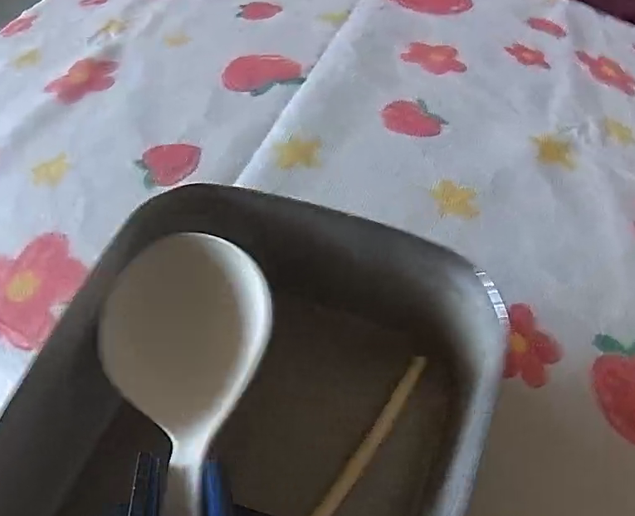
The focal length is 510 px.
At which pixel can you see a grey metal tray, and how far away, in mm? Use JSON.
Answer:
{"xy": [481, 367], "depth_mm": 143}

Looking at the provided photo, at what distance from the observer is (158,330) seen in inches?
5.93

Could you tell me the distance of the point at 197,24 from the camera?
1.186 ft

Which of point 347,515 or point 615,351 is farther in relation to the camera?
point 615,351

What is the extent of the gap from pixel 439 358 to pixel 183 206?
0.340 feet

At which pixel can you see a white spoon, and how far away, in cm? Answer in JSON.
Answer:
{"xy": [187, 301], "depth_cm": 15.5}

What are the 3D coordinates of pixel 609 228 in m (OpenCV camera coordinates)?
(0.155, -0.022, 0.236)

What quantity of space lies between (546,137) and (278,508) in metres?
0.25

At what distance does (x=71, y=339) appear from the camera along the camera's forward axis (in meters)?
0.14

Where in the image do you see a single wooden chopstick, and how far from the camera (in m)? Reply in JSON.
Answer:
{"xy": [365, 442], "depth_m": 0.166}

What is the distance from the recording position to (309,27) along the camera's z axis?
35.0cm

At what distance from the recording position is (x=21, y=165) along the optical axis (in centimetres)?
26.3

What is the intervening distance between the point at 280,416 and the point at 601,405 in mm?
131

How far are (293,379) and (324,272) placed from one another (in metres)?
0.04

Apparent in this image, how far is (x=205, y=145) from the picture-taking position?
0.870ft

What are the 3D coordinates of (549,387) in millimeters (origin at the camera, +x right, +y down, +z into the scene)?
(94, 45, 183)

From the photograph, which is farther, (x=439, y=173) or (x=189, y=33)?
(x=189, y=33)

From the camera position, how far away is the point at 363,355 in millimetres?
186

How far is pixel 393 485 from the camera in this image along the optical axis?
158 millimetres

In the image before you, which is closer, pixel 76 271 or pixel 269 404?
pixel 269 404
